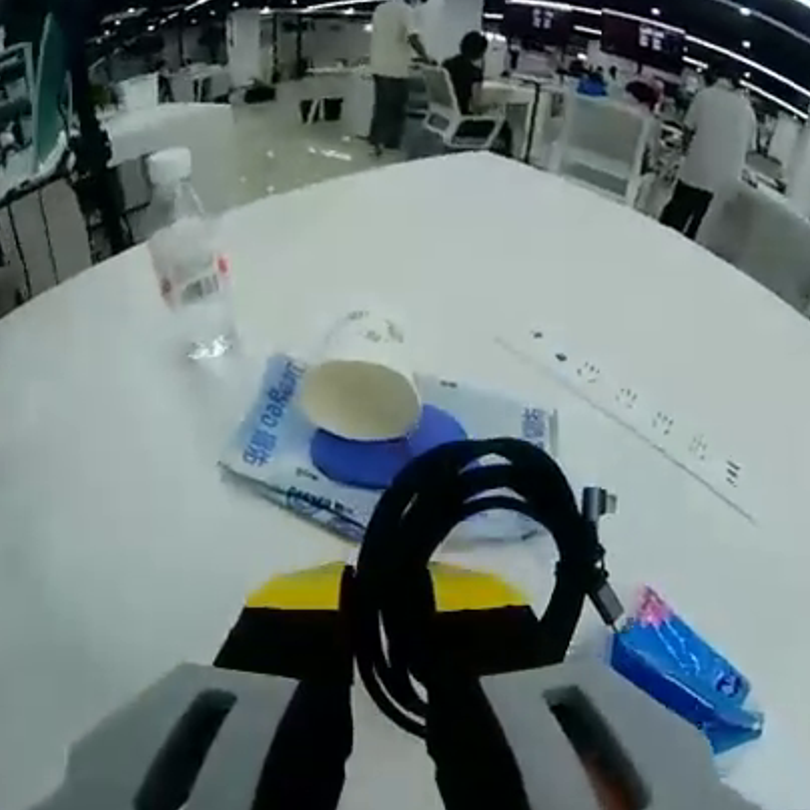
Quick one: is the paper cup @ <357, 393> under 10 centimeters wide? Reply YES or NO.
YES.
